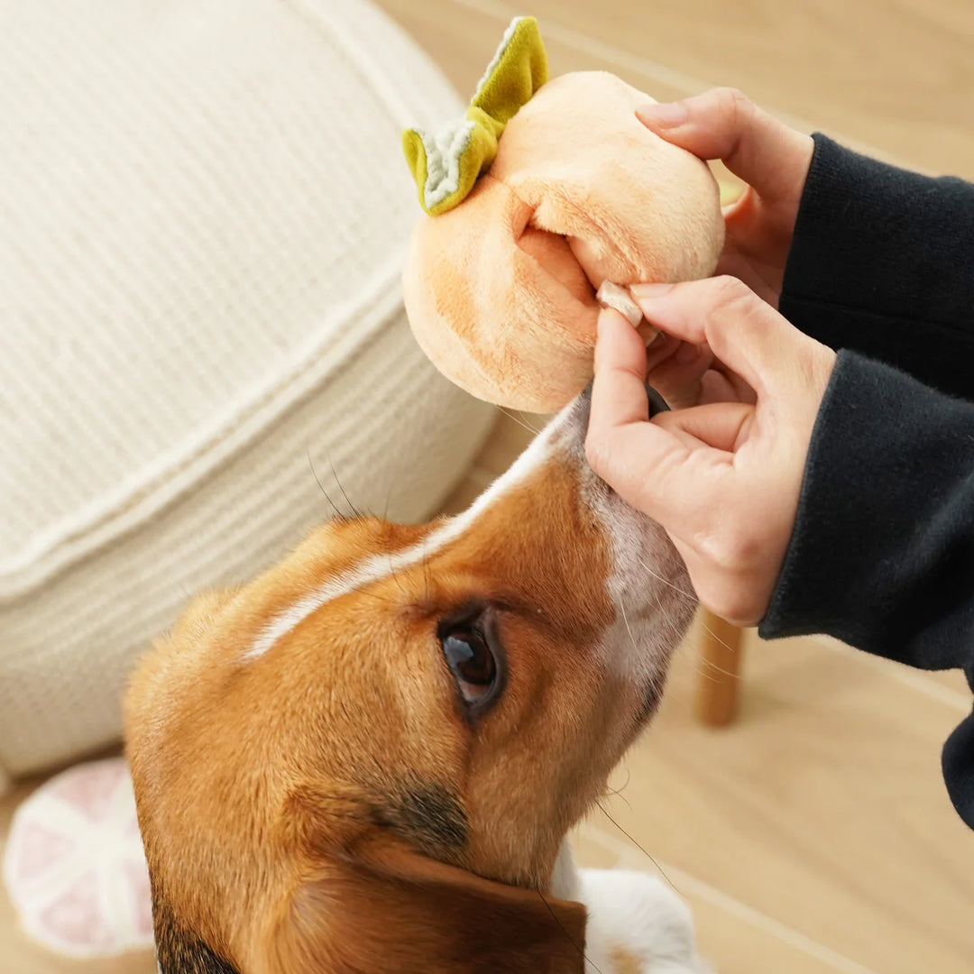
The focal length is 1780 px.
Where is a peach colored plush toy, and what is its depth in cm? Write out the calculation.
Pixel: (544, 225)
Endpoints: (471, 391), (611, 76)
Size in the image = sqrt((611 - 471)^2 + (391 - 76)^2) = 345 px
True size ≈ 10.5 cm
Depth = focal length * true size / size in the image = 1780 * 10.5 / 345 = 54.2 cm
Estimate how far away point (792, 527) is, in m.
0.529
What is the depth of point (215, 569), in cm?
78.2
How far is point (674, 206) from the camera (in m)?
0.533
